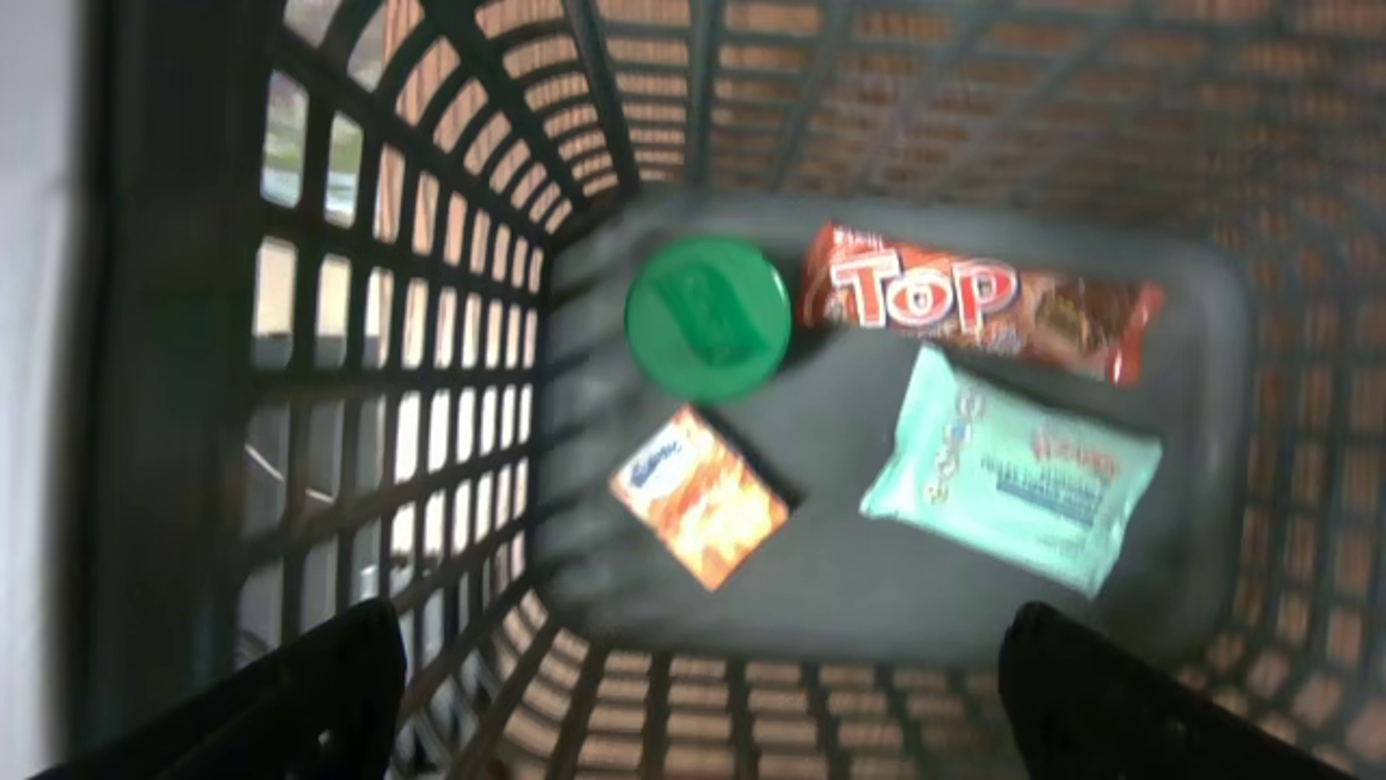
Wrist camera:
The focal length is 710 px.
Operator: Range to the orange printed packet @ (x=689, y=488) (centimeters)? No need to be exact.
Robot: 33 cm
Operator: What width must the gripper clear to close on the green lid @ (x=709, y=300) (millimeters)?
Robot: 62 mm
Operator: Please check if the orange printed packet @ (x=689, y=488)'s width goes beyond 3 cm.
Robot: Yes
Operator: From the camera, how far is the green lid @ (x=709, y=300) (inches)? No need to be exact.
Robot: 11 in
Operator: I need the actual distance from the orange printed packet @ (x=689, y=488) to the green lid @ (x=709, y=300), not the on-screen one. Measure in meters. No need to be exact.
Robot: 0.10 m
